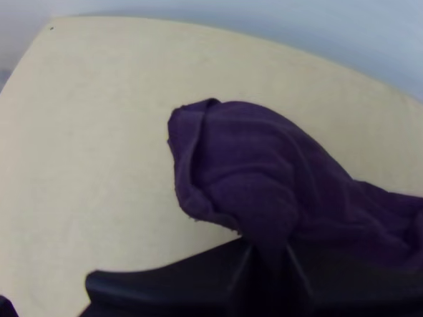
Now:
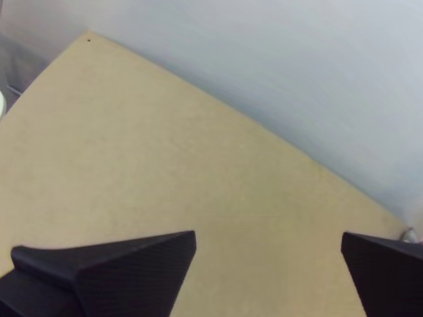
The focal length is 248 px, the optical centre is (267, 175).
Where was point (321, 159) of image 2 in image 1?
[400, 85]
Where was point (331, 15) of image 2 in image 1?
out of view
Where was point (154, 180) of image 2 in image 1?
[146, 168]
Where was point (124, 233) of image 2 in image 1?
[113, 260]
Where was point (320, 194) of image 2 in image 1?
[411, 135]
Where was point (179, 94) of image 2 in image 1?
[172, 39]
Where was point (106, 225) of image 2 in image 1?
[88, 252]
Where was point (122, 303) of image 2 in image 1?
on the gripper
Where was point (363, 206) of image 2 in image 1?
out of view
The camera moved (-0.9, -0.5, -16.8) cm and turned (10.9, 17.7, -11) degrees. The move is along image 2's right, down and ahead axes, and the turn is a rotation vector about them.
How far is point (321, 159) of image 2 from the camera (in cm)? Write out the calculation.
Same point in image 1: (400, 85)
Lens distortion: too large to triangulate
Estimated depth ≈ 63.4 cm
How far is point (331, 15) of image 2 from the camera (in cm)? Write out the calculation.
Same point in image 1: out of view, so can't triangulate
Estimated depth ≈ 32.5 cm
